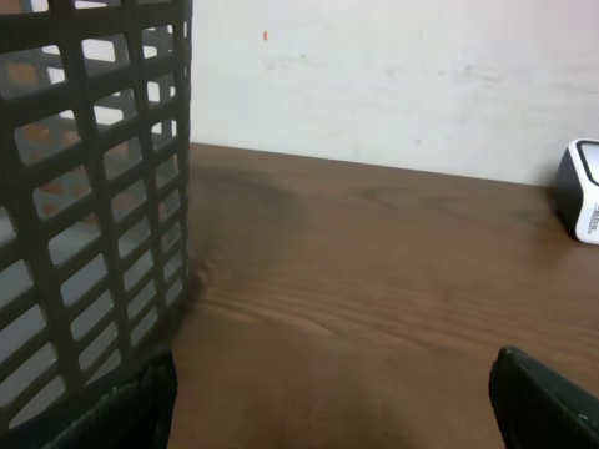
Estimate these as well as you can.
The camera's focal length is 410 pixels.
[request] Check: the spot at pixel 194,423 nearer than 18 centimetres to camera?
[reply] no
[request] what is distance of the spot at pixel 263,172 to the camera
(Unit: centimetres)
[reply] about 57.8 centimetres
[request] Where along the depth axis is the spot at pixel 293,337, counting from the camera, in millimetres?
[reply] about 322 millimetres
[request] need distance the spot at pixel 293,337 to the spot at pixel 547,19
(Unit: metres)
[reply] about 0.486 metres
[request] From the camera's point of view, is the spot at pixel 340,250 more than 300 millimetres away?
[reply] yes
